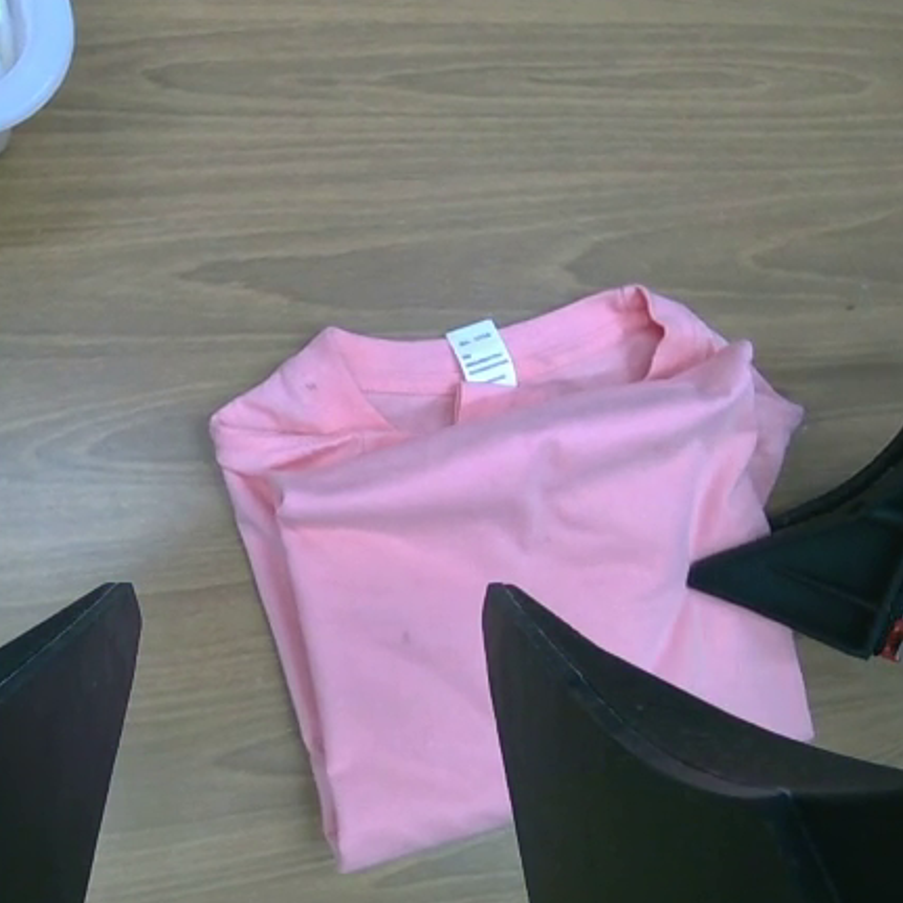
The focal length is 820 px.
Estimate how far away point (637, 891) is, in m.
0.07
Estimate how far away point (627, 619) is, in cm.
38.2
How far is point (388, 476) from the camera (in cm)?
35.3
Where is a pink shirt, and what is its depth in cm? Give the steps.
Location: (505, 552)
Edges: (268, 621), (777, 474)
Size in the image = √((777 − 268)² + (621 − 474)²) = 530 px
Physical size ≈ 25.4 cm
Depth = focal length × physical size / size in the image = 820 × 25.4 / 530 = 39.3 cm
